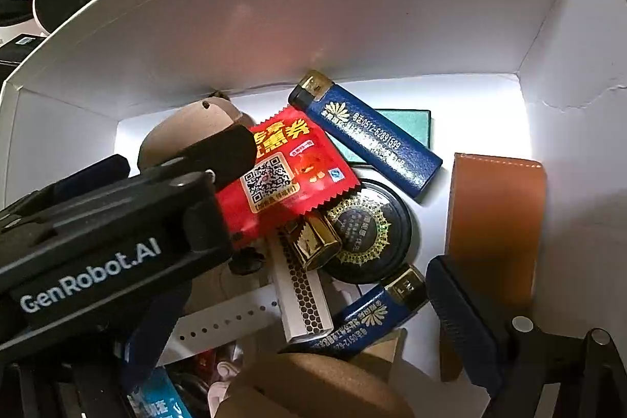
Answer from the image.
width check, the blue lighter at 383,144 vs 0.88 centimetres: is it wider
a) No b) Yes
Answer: b
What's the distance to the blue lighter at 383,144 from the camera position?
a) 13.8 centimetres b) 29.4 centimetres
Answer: a
